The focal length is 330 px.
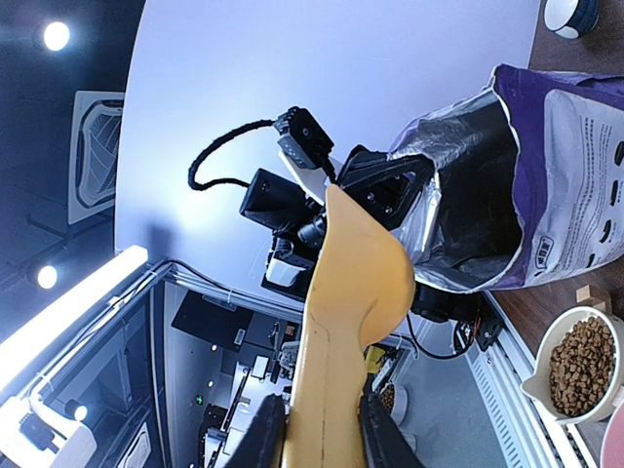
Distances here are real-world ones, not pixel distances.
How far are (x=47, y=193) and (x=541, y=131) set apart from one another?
278.9 centimetres

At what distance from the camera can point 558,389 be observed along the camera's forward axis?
26.9cm

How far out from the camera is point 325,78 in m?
0.671

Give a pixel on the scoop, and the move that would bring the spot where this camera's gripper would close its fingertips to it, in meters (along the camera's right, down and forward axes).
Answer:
(351, 292), offset (0.011, -0.031, 0.031)

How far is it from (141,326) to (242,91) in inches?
152.51

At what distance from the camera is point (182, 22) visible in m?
0.640

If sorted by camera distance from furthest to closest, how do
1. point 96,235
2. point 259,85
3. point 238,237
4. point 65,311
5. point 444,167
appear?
point 96,235 > point 238,237 > point 259,85 > point 65,311 > point 444,167

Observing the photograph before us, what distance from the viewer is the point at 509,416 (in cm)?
37.8

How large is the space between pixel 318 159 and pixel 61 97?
2.397 meters

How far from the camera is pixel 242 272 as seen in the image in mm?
841

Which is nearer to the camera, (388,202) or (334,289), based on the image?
(334,289)

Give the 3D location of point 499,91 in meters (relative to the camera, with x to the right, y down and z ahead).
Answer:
(0.089, -0.068, 0.134)

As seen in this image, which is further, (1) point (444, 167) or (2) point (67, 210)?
(2) point (67, 210)

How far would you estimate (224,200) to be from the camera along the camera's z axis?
0.778m

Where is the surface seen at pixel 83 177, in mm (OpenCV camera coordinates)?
(-1643, -376, 1910)

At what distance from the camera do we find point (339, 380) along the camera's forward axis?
0.305 feet

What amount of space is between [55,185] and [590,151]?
275.2 centimetres

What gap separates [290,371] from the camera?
4.057m
